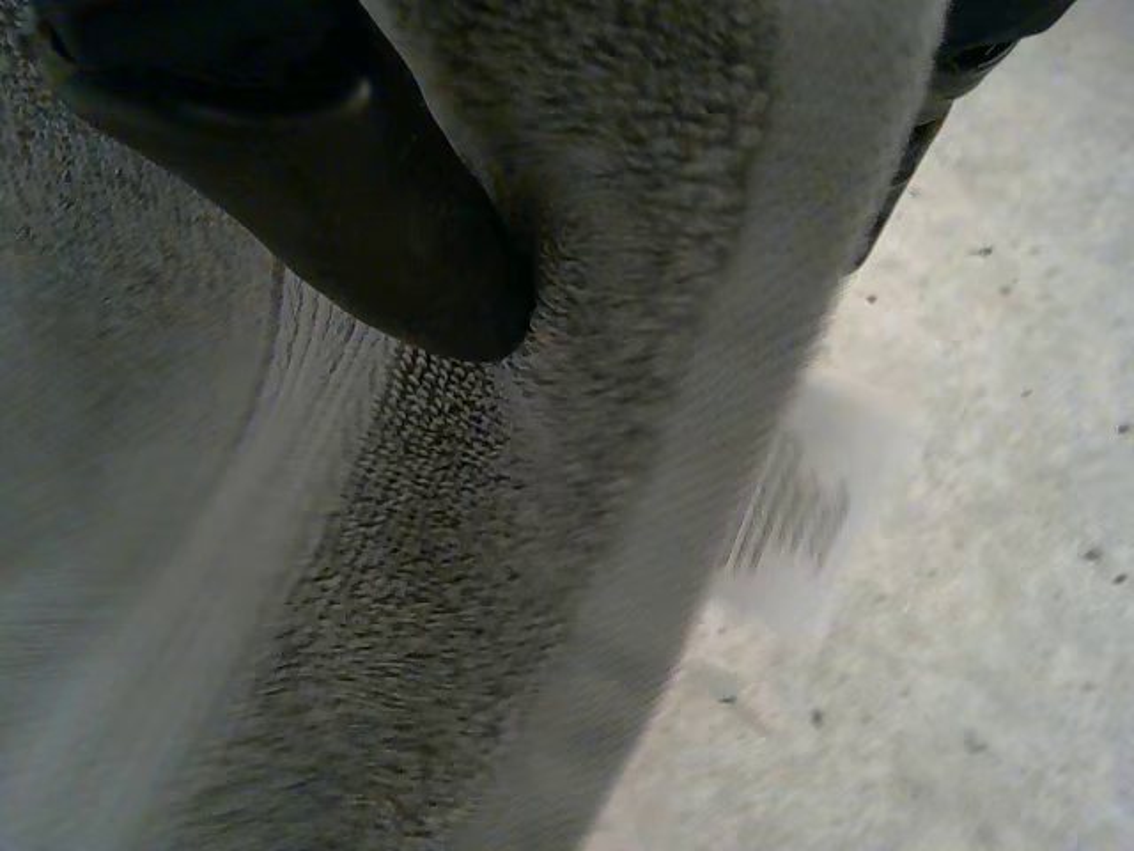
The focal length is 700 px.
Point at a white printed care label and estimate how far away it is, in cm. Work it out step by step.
Pixel: (840, 444)
Edge pixels: (756, 618), (870, 392)
Apparent size = √((870 - 756)² + (618 - 392)²) = 253 px
Real size ≈ 20.8 cm
Depth = focal length × real size / apparent size = 700 × 20.8 / 253 = 57.5 cm
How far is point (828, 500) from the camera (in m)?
0.55
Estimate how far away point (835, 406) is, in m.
0.57
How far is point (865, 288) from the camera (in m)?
0.60
